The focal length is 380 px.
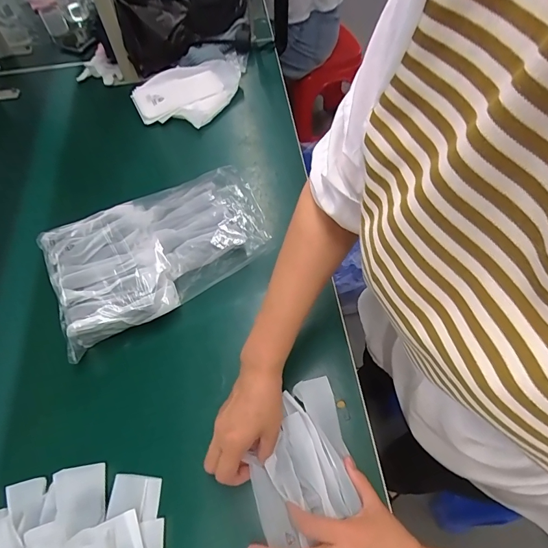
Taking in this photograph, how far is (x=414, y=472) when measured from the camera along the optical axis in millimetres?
895

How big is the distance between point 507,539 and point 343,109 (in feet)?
3.92

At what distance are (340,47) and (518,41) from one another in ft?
4.85

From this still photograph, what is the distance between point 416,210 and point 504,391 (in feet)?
0.38

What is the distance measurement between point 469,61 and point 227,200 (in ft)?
1.23

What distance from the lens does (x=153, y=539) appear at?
41.2 cm

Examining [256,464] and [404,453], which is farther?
[404,453]

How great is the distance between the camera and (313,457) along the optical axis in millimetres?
417

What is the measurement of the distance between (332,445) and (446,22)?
1.336 ft

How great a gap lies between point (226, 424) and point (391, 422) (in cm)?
88.9

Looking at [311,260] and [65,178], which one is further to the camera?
[65,178]

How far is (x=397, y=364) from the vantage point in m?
0.44

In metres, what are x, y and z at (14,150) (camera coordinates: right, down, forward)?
(-0.708, -0.338, 1.040)

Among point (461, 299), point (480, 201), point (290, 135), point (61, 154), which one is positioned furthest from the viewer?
point (61, 154)

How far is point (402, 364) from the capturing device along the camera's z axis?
1.427ft

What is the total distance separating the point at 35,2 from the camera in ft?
3.29

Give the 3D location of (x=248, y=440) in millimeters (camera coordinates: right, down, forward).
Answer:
(-27, 175, 397)

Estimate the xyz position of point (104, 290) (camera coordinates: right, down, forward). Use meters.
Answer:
(-0.229, 0.023, 0.513)

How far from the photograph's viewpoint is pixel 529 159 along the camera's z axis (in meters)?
0.18

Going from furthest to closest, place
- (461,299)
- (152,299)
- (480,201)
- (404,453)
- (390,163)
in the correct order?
(404,453), (152,299), (390,163), (461,299), (480,201)

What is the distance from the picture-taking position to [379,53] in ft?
0.87

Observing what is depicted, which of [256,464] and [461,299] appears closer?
[461,299]

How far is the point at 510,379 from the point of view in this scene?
0.21m
